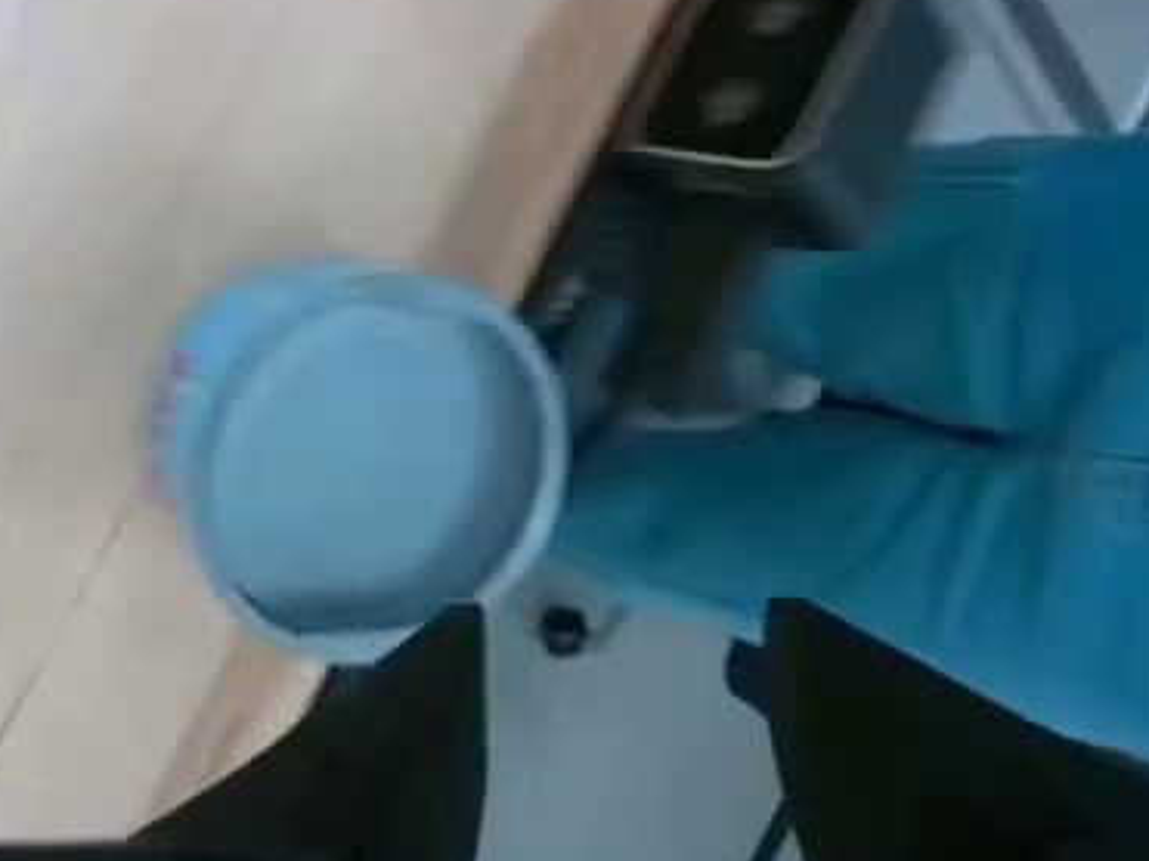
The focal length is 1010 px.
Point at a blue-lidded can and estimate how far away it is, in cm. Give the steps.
Position in the image: (360, 463)
Opposite edges: (187, 531), (540, 350)
Apparent span = √((540 - 187)² + (531 - 350)²) = 397 px
Physical span ≈ 6.2 cm
Depth = focal length · physical span / apparent span = 1010 · 6.2 / 397 = 15.8 cm
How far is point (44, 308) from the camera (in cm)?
15.6
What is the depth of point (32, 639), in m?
0.168
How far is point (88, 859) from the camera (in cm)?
3.5
